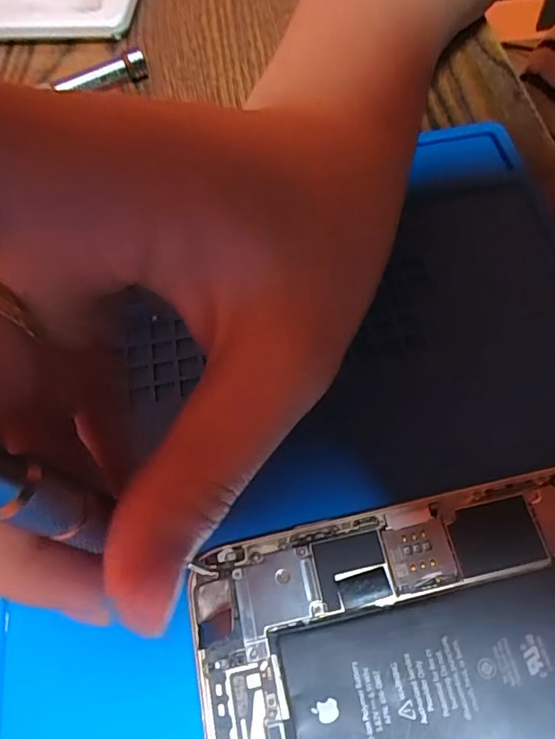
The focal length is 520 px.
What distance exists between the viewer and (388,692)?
10.8 cm

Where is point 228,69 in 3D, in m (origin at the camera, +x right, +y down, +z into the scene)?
(-0.018, -0.130, 0.259)

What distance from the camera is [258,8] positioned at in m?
0.282

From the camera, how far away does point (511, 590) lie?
116 millimetres

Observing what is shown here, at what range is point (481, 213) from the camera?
193mm

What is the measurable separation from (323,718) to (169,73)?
0.266m

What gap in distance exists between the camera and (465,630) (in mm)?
112

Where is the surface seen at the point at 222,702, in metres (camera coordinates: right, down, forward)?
(-0.012, 0.080, 0.114)

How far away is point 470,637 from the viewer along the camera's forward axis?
0.111m

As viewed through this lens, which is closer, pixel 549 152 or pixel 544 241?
pixel 544 241

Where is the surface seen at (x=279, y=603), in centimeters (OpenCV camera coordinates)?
(0.2, 6.0, 12.2)

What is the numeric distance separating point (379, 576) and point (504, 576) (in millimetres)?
31

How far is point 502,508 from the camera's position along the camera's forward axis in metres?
0.128

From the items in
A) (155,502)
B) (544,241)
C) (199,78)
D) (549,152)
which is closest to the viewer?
(155,502)

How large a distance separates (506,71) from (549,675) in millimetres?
243

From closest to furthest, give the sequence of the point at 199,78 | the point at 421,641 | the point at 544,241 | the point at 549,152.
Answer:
the point at 421,641, the point at 544,241, the point at 549,152, the point at 199,78

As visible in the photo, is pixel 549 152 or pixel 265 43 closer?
pixel 549 152

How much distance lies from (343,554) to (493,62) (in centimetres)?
23.1

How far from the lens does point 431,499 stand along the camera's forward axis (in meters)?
0.130

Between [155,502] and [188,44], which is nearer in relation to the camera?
[155,502]

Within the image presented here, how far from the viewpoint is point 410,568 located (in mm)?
123

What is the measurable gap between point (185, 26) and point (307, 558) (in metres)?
0.265

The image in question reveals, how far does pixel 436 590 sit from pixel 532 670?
0.027m
